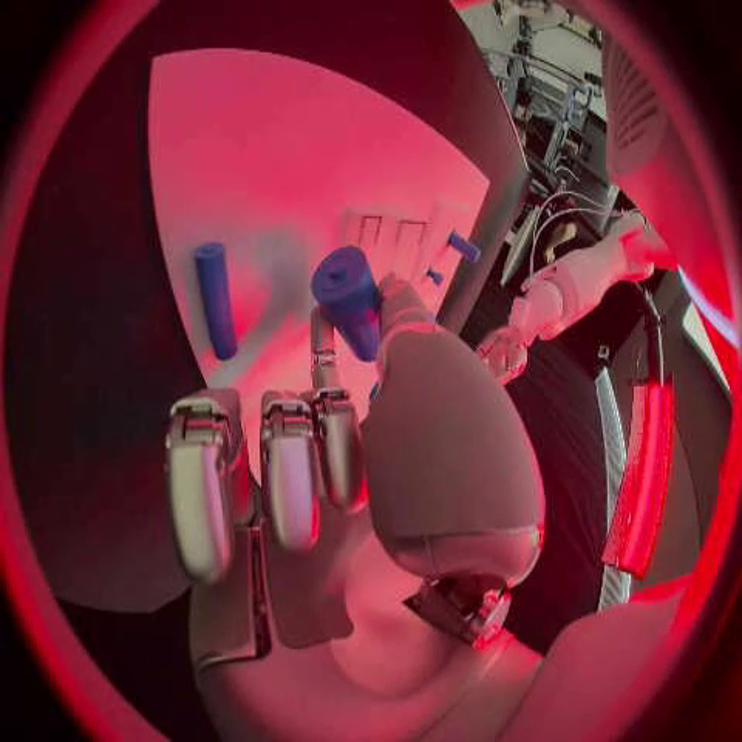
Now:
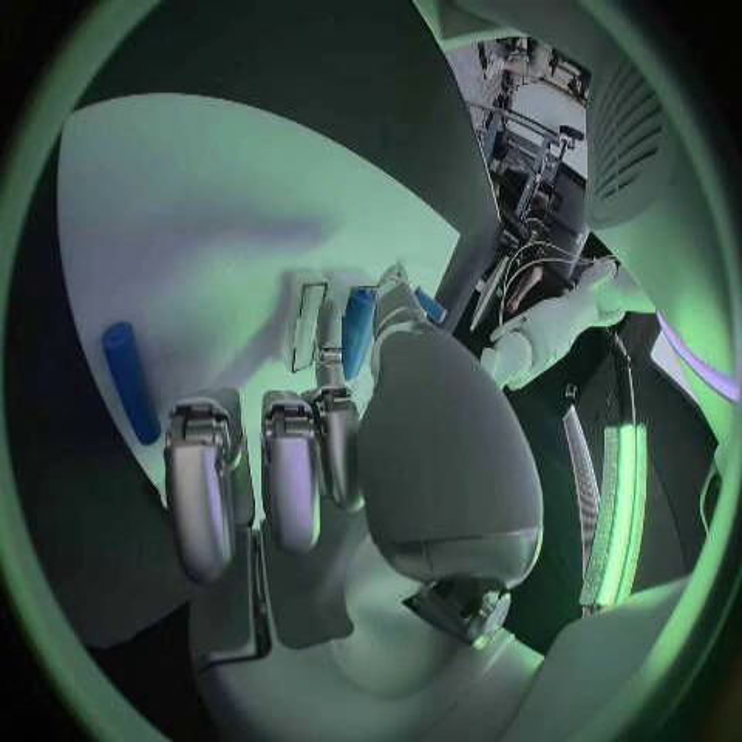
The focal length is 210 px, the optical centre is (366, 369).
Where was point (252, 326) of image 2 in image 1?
[317, 254]
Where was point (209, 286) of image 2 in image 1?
[284, 215]
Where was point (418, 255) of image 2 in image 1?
[452, 198]
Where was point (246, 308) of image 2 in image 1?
[313, 236]
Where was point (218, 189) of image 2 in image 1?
[293, 133]
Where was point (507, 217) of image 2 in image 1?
[535, 165]
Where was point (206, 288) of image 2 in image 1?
[281, 216]
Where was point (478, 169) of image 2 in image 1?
[502, 117]
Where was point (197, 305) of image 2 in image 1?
[273, 231]
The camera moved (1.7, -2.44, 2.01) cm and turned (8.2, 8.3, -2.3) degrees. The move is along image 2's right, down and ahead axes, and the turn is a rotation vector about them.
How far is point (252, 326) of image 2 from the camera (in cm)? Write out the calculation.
Match in image 1: (317, 254)
Lens distortion: too large to triangulate
Depth by eye ≈ 11.1 cm
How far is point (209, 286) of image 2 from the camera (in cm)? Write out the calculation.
Match in image 1: (284, 215)
Lens distortion: too large to triangulate
Depth by eye ≈ 7.9 cm
